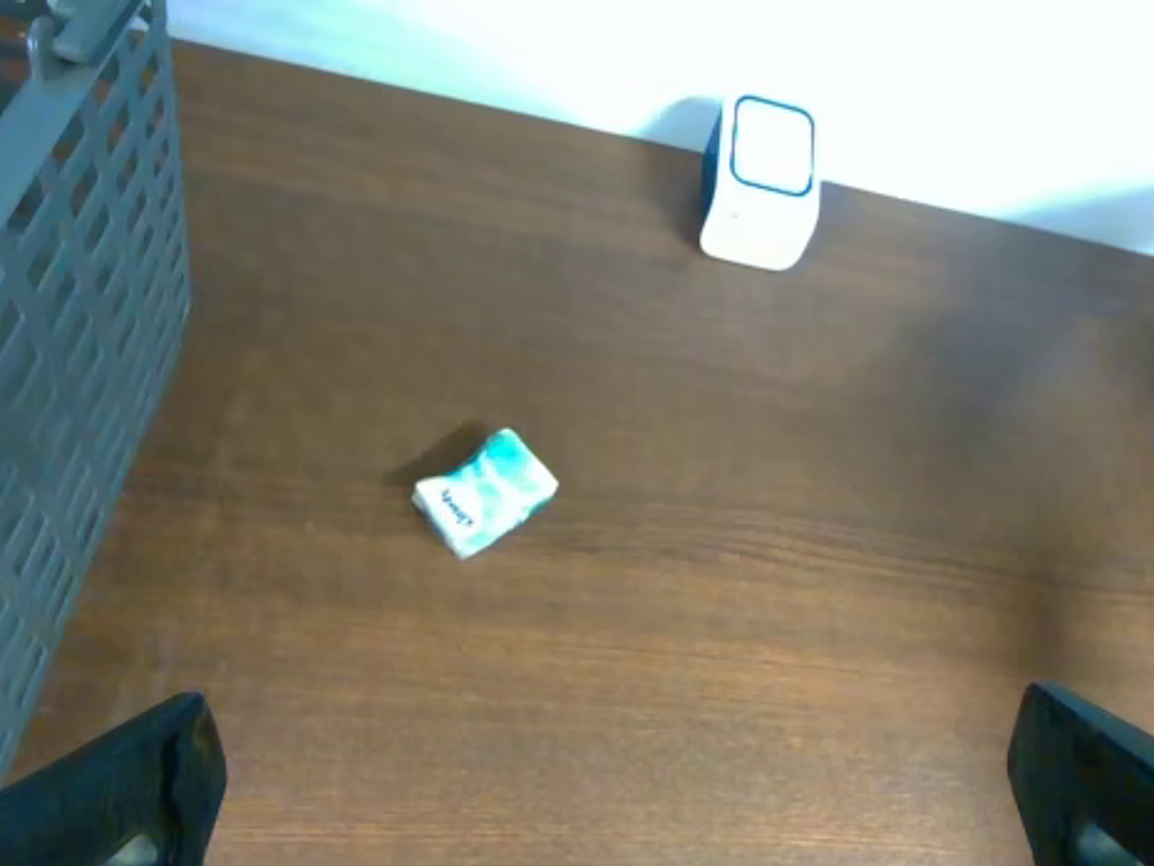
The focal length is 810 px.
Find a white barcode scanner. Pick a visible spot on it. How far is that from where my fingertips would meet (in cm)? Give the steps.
Where the fingertips would meet: pixel (615, 733), depth ≈ 9.5 cm
White barcode scanner: pixel (760, 174), depth ≈ 65.5 cm
Ahead = object depth - fingertip depth = 65.5 - 9.5 = 56.0 cm
Right of the fingertips ≈ 11.2 cm
Down from the fingertips ≈ -25.6 cm
Straight-line distance = √(ahead² + right² + down²) = √(56.0² + 11.2² + (-25.6)²) = 62.6 cm
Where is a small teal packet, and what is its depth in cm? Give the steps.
Pixel: (485, 497)
Opposite edges: (434, 527), (534, 457)
Apparent span = √((534 - 434)² + (527 - 457)²) = 122 px
Actual span ≈ 7.4 cm
Distance = focal length · actual span / apparent span = 810 · 7.4 / 122 = 49.1 cm
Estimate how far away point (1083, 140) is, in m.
0.752
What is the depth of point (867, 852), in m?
0.469
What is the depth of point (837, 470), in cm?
60.8
